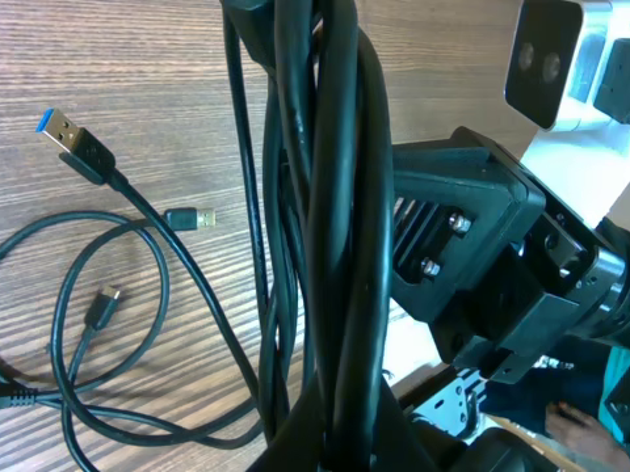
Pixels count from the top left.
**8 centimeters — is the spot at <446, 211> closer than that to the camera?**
no

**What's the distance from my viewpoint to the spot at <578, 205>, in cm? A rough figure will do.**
It's about 15 centimeters away.

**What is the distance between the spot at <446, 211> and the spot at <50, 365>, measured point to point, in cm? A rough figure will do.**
About 27 centimeters apart.

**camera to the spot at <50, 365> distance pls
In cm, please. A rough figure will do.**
Close to 29 centimeters.

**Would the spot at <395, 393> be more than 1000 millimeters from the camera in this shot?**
no

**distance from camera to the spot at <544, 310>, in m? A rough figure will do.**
I'd estimate 0.14 meters.

